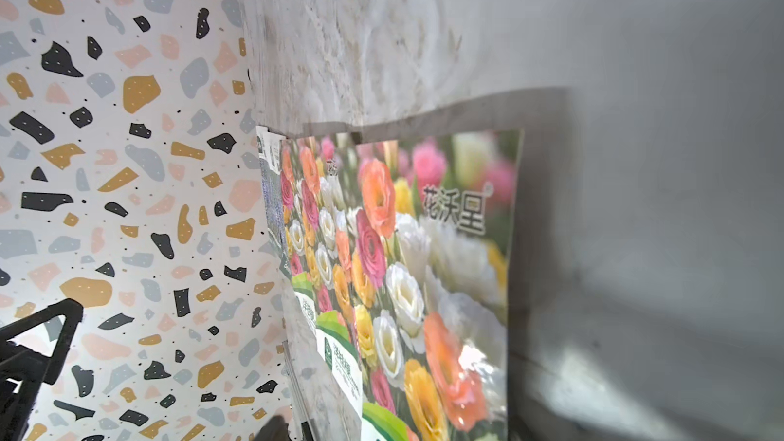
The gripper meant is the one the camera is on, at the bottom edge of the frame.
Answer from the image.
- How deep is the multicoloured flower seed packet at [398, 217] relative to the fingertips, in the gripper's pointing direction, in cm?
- Estimated 4.8 cm.
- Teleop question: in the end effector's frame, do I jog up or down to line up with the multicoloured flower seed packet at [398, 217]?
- You'd move up.
